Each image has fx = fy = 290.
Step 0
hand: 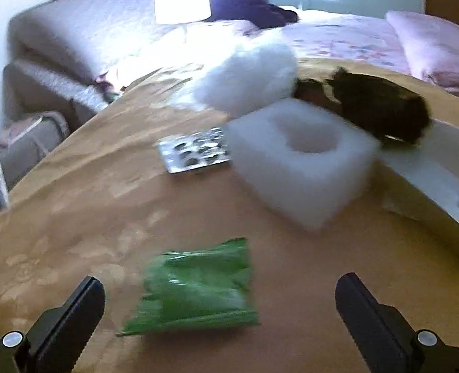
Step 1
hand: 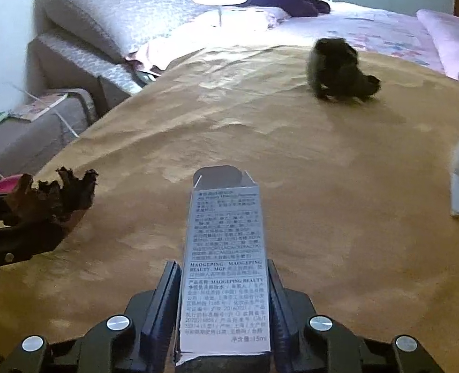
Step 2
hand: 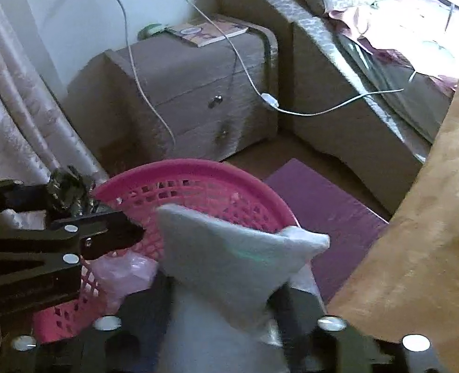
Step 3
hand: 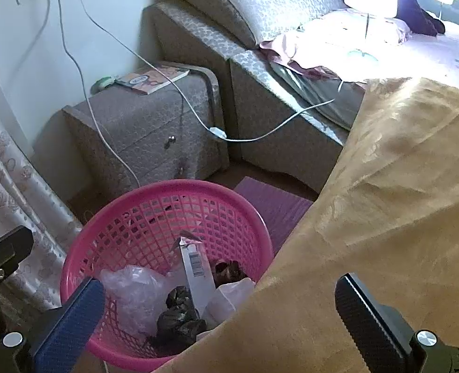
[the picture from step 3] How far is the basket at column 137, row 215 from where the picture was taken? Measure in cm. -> 32.5
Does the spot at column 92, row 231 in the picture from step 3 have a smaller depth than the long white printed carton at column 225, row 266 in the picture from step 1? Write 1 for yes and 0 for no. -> 0
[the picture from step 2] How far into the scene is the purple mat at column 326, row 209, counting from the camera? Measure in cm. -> 41.1
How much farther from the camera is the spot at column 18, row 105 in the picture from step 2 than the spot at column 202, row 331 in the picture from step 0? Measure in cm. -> 36.7
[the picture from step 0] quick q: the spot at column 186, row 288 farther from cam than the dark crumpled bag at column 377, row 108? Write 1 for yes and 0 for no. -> 0
